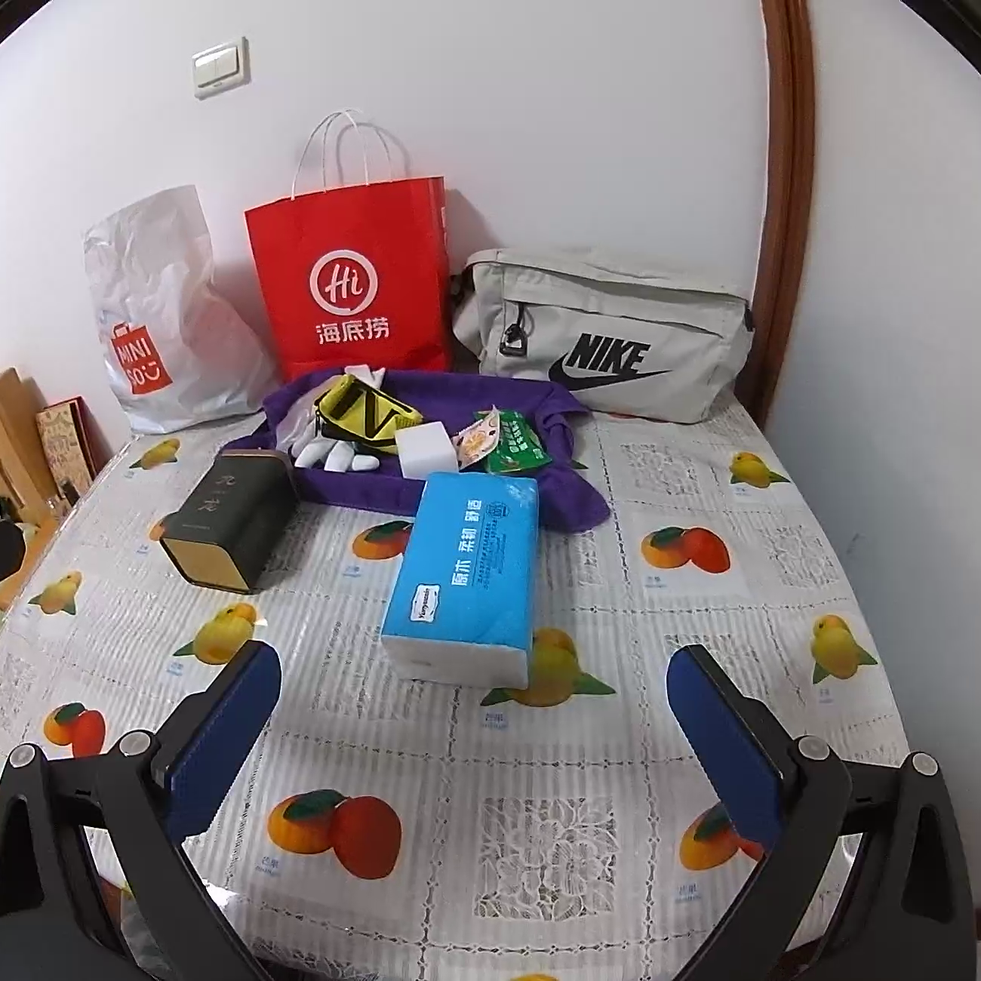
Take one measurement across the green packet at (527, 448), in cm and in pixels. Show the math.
True size: about 5.2 cm
Endpoints: (499, 440), (550, 455)
Apparent size = sqrt((550 - 499)^2 + (455 - 440)^2) = 53 px
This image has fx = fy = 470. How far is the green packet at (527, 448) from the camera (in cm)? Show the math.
Distance = focal length * true size / apparent size = 470 * 5.2 / 53 = 46.1 cm
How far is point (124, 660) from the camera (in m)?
0.30
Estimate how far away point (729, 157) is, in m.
0.45
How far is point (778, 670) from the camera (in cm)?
28.0
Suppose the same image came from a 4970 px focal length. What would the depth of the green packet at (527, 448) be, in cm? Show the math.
Distance = focal length * true size / apparent size = 4970 * 5.2 / 53 = 487.6 cm
